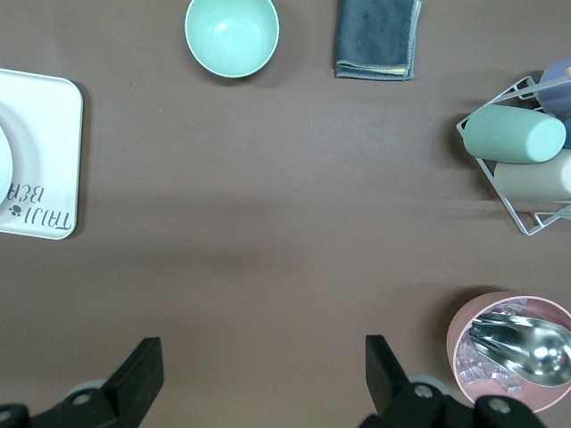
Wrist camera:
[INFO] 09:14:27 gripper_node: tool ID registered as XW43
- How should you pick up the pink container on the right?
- Grip it steadily and keep it upright so the metal utensil and clear pieces inside don't spill out.
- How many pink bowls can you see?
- One pink bowl.
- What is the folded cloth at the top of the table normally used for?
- It is normally used for wiping or drying things.
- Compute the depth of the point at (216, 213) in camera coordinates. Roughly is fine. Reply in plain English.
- Approximately 58 cm.
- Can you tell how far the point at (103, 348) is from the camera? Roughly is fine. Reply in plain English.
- I'd estimate 62 cm.
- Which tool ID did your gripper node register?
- The registered tool ID is XW43.
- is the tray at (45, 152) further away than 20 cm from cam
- yes
